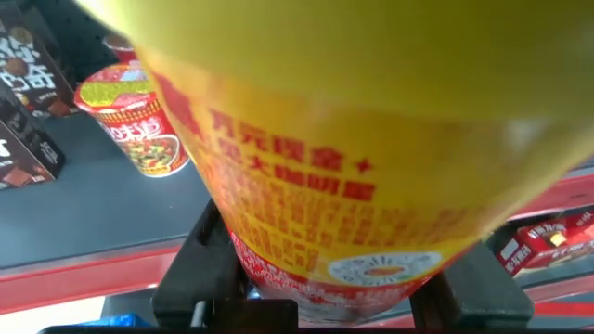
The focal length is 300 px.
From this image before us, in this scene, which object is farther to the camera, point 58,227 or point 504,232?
point 504,232

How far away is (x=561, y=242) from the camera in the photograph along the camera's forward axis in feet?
1.95

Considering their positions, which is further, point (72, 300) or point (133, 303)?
point (133, 303)

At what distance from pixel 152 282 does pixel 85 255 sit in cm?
6.7

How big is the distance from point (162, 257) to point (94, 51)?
323 millimetres

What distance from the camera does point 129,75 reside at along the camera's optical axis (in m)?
0.30

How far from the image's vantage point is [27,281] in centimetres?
27.7

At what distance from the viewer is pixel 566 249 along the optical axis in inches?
23.73

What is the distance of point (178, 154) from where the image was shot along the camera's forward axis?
33.6cm

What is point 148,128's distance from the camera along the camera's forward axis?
28.9cm

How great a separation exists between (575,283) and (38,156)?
1.00 meters

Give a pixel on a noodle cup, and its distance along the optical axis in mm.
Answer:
[135, 117], 275 mm

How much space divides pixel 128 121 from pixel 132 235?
11.2 centimetres

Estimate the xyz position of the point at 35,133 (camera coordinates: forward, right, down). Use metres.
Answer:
(0.329, -0.285, -0.043)

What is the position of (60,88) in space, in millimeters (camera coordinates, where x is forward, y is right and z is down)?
(402, -315, -112)

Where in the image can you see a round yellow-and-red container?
(353, 139)

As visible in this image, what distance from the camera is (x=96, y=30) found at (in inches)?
15.94

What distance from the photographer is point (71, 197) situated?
334mm

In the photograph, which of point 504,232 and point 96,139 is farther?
point 504,232
